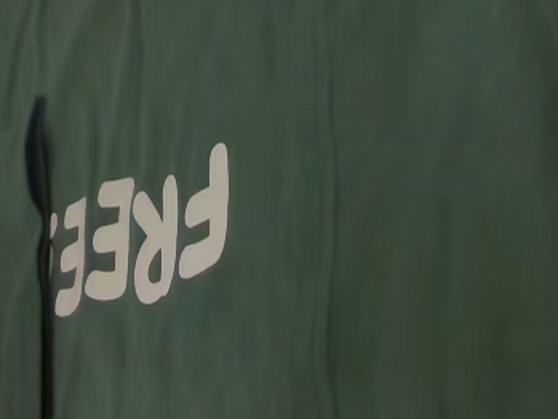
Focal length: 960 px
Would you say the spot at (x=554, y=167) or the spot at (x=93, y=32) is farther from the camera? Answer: the spot at (x=93, y=32)
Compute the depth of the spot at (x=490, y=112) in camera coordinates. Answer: around 24.8 cm
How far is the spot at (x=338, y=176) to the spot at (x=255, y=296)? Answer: around 5.8 cm
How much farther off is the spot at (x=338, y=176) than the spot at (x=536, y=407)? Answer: around 6.6 cm
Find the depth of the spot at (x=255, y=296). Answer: around 32.4 cm
